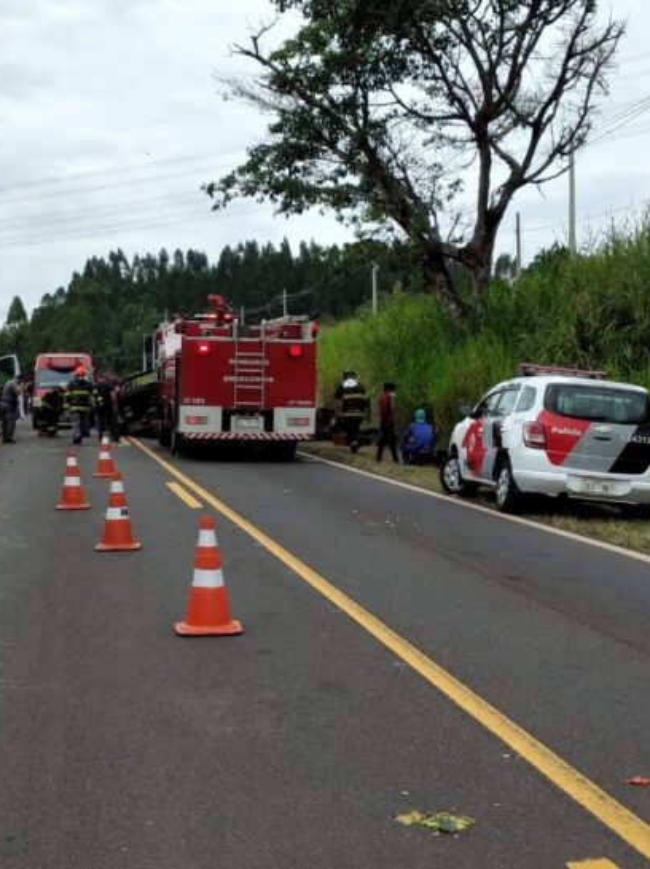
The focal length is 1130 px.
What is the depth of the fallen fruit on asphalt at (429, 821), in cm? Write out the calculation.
Opposite edges: (395, 818), (473, 826)
Real size ≈ 29.0 cm
Apparent size = √((473 - 395)² + (826 - 818)²) = 78 px
Distance = focal length · real size / apparent size = 1130 · 29.0 / 78 = 420.1 cm
